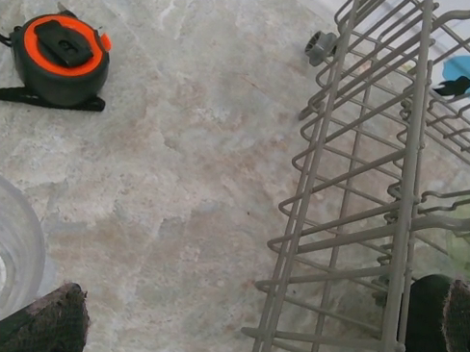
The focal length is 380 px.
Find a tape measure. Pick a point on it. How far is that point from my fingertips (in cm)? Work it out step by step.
Where the fingertips would meet: at (267, 303), depth ≈ 9.6 cm
Tape measure: at (61, 54), depth ≈ 23.1 cm
Forward = object depth − fingertip depth = 23.1 − 9.6 = 13.5 cm
Right of the fingertips ≈ -12.5 cm
Down from the fingertips ≈ -10.7 cm
Total distance = √(forward² + right² + down²) = √(13.5² + (-12.5)² + (-10.7)²) = 21.3 cm
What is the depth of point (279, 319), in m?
0.288
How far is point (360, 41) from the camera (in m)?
0.425
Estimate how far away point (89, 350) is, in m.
0.223
